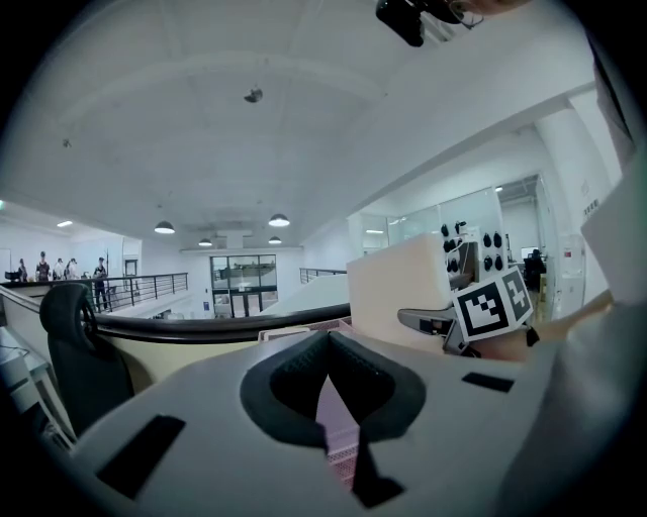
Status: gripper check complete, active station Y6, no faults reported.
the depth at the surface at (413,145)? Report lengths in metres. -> 1.36 metres
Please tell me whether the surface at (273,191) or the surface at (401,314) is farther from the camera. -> The surface at (273,191)
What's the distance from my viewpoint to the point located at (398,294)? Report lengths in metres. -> 0.28 metres
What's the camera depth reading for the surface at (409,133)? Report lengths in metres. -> 1.36 metres
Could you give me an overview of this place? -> This is a bright, white-walled indoor space with a high ceiling and hanging lamps, seen through a fisheye lens. Dark gripper fingers are in the foreground, with a cube carrying black-and-white markers to the right. Railings, glass doors and a few figures can be seen in the background.
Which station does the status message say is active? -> Station Y6
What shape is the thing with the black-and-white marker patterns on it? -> It is shaped like a cube.
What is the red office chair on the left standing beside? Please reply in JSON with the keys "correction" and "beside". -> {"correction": "The office chair on the left is black, not red.", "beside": "a white desk"}
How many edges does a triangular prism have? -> Nine edges
